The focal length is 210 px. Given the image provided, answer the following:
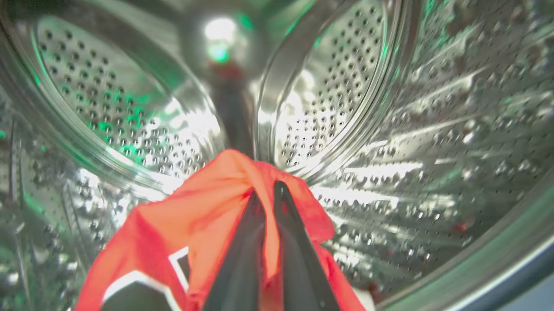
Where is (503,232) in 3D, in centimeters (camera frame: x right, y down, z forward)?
(13.3, 4.8, 11.2)

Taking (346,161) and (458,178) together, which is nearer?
(458,178)

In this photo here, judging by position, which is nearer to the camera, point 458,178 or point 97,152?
point 458,178

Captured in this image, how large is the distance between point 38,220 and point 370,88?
1.485 ft

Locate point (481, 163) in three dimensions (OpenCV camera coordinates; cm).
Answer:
(21.2, 1.5, 20.4)

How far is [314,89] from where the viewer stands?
33.5 centimetres

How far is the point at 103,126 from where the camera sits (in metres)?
0.312

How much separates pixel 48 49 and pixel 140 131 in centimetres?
14.9

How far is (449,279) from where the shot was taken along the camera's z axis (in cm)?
12.6

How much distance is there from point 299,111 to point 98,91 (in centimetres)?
29.7

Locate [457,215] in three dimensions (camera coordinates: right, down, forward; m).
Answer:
(0.194, 0.070, 0.213)

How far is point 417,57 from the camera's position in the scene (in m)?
0.276

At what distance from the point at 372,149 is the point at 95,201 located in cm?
41.0

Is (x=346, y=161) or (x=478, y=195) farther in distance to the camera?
(x=346, y=161)

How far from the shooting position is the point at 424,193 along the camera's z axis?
24.9 cm

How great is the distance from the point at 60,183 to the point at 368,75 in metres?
0.447

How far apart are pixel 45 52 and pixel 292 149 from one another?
368mm

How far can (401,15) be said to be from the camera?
270mm

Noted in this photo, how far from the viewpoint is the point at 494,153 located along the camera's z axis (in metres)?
0.195

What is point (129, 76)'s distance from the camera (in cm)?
29.5

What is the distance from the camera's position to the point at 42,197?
8.77 inches
